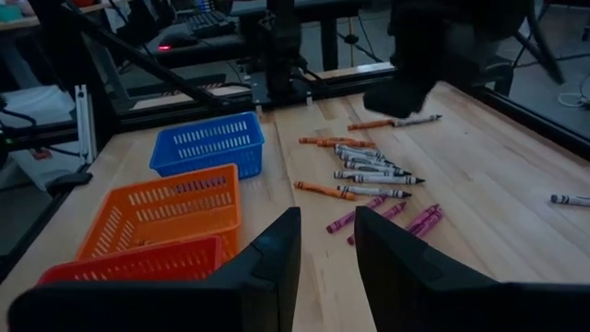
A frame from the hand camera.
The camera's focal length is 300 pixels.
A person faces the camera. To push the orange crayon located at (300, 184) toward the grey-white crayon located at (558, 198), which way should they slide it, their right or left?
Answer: left
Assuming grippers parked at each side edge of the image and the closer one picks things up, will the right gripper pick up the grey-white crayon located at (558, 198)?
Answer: yes
